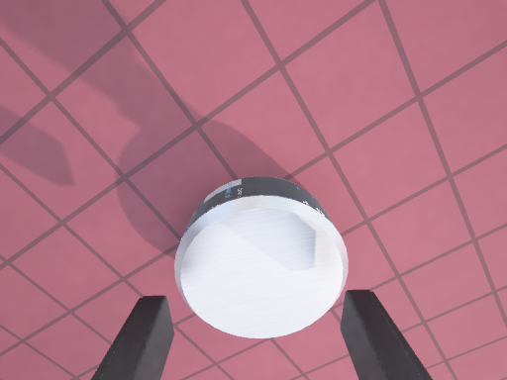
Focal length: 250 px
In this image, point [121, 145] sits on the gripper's left.
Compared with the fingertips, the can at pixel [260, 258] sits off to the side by 2 millimeters to the right.
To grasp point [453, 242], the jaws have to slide right.
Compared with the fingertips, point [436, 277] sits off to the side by 120 millimeters to the right.
